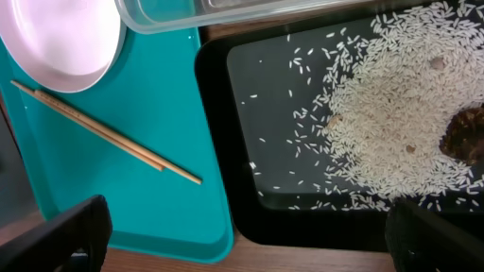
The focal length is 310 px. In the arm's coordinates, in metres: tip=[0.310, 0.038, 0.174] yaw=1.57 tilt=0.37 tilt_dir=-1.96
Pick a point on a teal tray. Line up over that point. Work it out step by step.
Teal tray: pixel (170, 216)
Going straight down, the gripper lands at: (320, 85)
Error right in the image ≈ -0.161 m
Error up in the image ≈ -0.175 m
Image right, in the arm's axes = (cos(yaw), sin(yaw)) = (cos(1.57), sin(1.57)) = (0.001, 1.000)
Image up, in the arm's axes = (-sin(yaw), cos(yaw)) = (-1.000, 0.001)
Move = error right × image right + error up × image up = -0.161 × (0.001, 1.000) + (-0.175) × (-1.000, 0.001) = (0.175, -0.161) m
Goal = tip + move = (0.310, 0.038) + (0.175, -0.161) = (0.485, -0.123) m
Distance to move = √(0.175² + (-0.161)²) = 0.238 m
Lined up before moving (within 0.02 m)? 0.238 ≥ 0.02, so no
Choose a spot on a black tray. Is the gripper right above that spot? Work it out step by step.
Black tray: pixel (242, 69)
Going straight down, the gripper lands at: (320, 85)
Error right in the image ≈ -0.069 m
Error up in the image ≈ 0.008 m
Image right, in the arm's axes = (cos(yaw), sin(yaw)) = (cos(1.57), sin(1.57)) = (0.001, 1.000)
Image up, in the arm's axes = (-sin(yaw), cos(yaw)) = (-1.000, 0.001)
Move = error right × image right + error up × image up = -0.069 × (0.001, 1.000) + 0.008 × (-1.000, 0.001) = (-0.008, -0.069) m
Goal = tip + move = (0.310, 0.038) + (-0.008, -0.069) = (0.302, -0.031) m
Distance to move = √((-0.008)² + (-0.069)²) = 0.069 m
Lined up (within 0.02 m)? 0.069 ≥ 0.02, so no
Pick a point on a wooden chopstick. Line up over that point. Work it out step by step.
Wooden chopstick: pixel (77, 117)
Going straight down, the gripper lands at: (320, 85)
Error right in the image ≈ -0.277 m
Error up in the image ≈ -0.064 m
Image right, in the arm's axes = (cos(yaw), sin(yaw)) = (cos(1.57), sin(1.57)) = (0.001, 1.000)
Image up, in the arm's axes = (-sin(yaw), cos(yaw)) = (-1.000, 0.001)
Move = error right × image right + error up × image up = -0.277 × (0.001, 1.000) + (-0.064) × (-1.000, 0.001) = (0.064, -0.277) m
Goal = tip + move = (0.310, 0.038) + (0.064, -0.277) = (0.374, -0.239) m
Distance to move = √(0.064² + (-0.277)²) = 0.284 m
Lined up before moving (within 0.02 m)? 0.284 ≥ 0.02, so no
